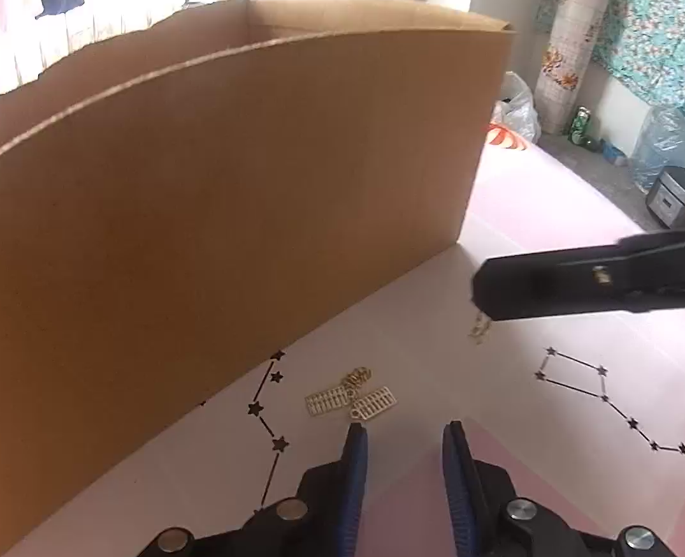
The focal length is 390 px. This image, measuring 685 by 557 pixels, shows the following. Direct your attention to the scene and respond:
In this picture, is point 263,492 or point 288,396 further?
point 288,396

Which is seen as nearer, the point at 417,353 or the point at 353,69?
the point at 353,69

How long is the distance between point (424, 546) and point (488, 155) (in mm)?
276

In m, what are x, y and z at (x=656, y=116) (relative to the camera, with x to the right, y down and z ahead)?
(1.197, -0.727, 1.100)

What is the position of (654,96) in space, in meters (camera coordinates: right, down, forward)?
(1.247, -0.855, 1.139)

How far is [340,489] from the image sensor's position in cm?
8.2

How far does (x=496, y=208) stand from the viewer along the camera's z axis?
0.233 meters

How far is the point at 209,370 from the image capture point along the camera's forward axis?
0.136 m

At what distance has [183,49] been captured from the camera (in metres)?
0.221

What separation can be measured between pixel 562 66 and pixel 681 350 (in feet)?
5.289

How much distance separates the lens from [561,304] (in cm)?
10.6

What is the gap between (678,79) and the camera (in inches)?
39.46

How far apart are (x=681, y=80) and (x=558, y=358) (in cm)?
173.9

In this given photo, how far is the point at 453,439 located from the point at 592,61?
1.897 metres

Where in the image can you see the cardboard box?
(175, 219)

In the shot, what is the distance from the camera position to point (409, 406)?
0.463 feet

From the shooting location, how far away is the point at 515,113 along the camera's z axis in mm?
1235

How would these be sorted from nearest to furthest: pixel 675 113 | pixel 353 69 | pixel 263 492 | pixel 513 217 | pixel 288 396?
pixel 353 69
pixel 263 492
pixel 288 396
pixel 513 217
pixel 675 113
